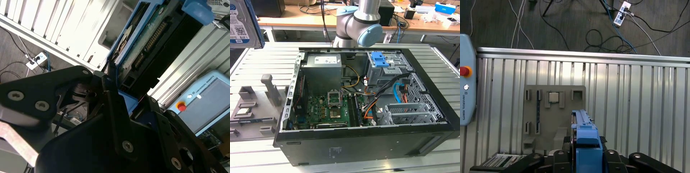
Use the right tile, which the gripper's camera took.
- Ignore everything else; how wide is the small chip near <554, 97> (cm)?
= 3.2
- Depth of the small chip near <554, 97> from the viewer (cm)?
= 47.5
